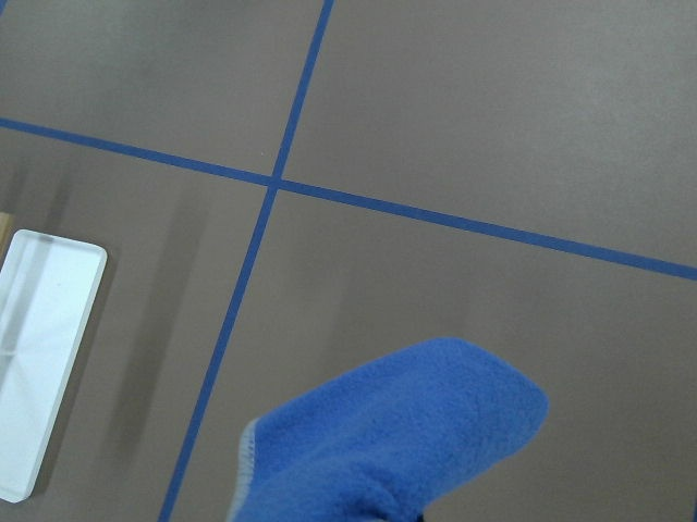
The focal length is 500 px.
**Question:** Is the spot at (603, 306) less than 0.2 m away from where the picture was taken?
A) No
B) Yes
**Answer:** A) No

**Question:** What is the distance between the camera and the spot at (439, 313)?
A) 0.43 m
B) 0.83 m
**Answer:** A) 0.43 m

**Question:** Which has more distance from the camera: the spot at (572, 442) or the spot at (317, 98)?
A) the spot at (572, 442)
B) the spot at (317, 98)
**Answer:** B) the spot at (317, 98)

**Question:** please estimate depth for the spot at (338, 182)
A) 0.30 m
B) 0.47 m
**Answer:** B) 0.47 m

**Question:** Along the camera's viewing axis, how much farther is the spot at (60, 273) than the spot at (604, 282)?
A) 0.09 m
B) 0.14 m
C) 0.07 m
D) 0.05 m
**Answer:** A) 0.09 m

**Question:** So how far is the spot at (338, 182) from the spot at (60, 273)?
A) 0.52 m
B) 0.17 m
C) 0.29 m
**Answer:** C) 0.29 m

